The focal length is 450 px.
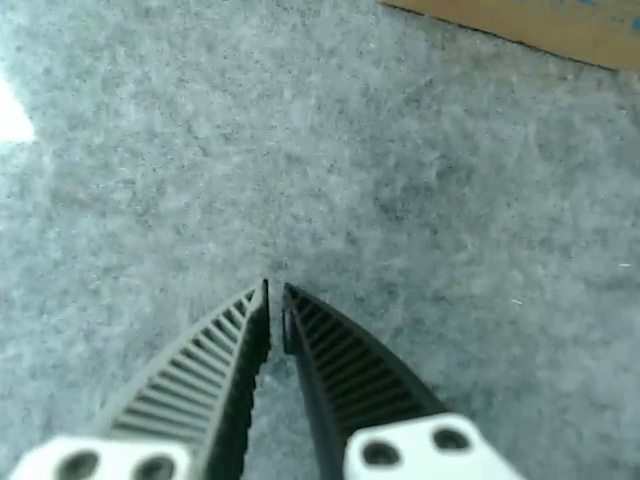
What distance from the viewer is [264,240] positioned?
0.576 ft

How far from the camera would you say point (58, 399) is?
0.158 metres

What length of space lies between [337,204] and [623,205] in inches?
4.75

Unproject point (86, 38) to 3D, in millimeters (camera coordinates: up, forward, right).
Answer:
(85, 190, -97)

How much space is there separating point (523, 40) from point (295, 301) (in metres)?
0.154

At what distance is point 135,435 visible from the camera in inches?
3.10

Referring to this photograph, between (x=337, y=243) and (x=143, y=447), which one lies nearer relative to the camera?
(x=143, y=447)

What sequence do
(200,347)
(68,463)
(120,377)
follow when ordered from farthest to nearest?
(120,377) > (200,347) > (68,463)

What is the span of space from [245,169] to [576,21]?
143mm

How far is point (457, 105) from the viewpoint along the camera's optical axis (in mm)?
193

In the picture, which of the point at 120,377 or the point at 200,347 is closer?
the point at 200,347

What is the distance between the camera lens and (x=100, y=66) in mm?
187

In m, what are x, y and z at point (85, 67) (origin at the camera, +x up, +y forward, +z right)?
(0.071, 0.187, -0.096)

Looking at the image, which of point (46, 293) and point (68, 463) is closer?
point (68, 463)

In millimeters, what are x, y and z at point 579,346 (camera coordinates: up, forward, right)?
(-41, 176, 101)

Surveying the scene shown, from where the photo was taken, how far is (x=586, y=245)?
185 mm

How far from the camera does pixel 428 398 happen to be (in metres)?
0.089

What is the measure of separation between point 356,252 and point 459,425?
0.104 m

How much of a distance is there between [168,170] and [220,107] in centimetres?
3.4

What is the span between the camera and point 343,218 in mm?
180

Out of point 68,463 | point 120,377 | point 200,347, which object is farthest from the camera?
point 120,377

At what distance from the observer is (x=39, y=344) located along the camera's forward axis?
15.9cm

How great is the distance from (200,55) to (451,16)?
0.349ft
